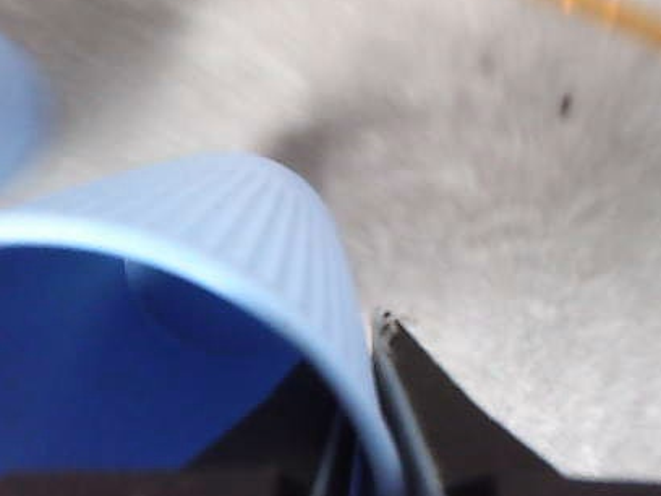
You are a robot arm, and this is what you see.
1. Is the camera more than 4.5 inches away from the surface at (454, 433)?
nope
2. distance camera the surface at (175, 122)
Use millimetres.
226 millimetres
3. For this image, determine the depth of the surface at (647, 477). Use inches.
7.9 inches
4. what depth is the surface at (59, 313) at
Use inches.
6.1 inches
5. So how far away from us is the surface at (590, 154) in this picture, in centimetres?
19.4 centimetres
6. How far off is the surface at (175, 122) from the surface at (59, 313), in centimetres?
8.8 centimetres
